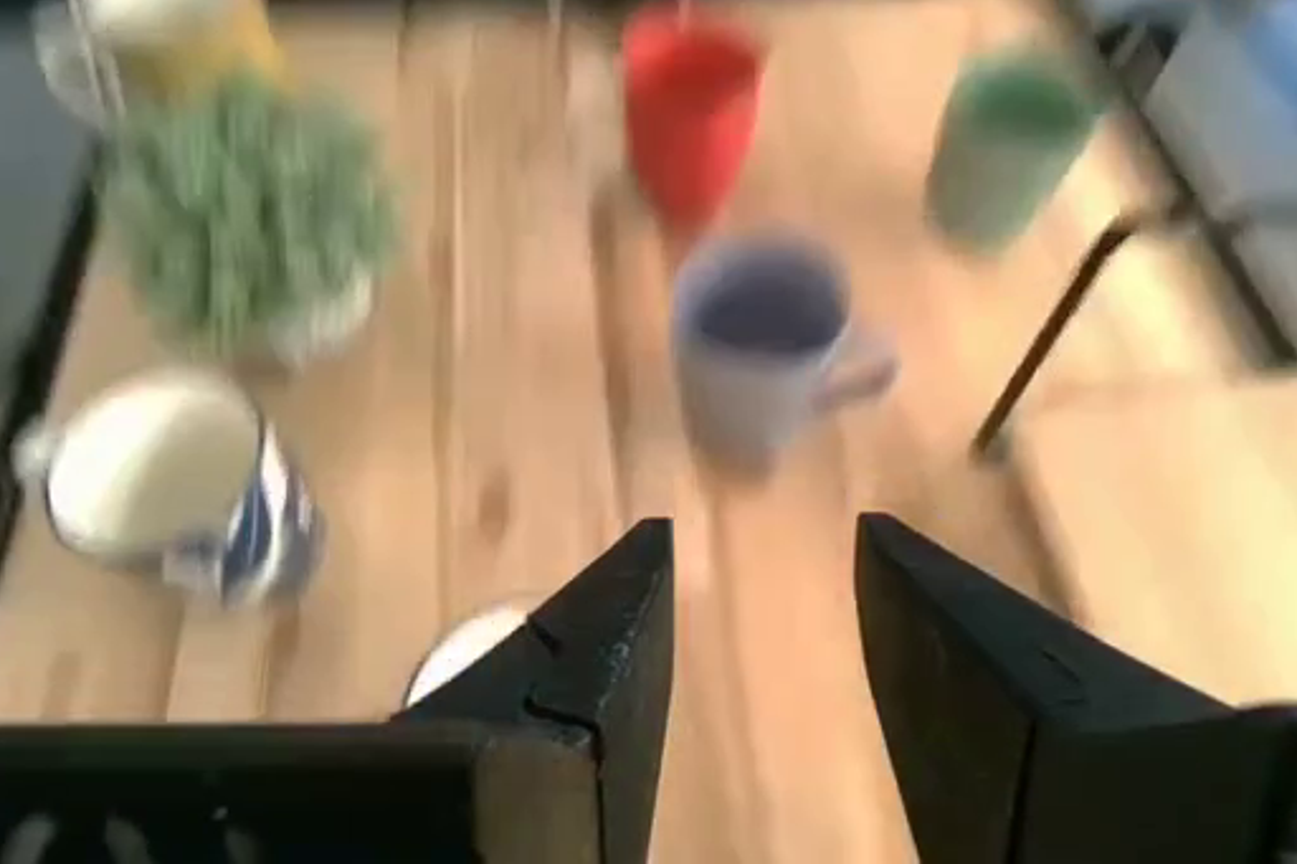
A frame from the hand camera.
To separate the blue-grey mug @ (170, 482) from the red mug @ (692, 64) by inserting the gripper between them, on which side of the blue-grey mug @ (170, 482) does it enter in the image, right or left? right
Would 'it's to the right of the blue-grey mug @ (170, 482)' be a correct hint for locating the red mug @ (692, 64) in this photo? yes
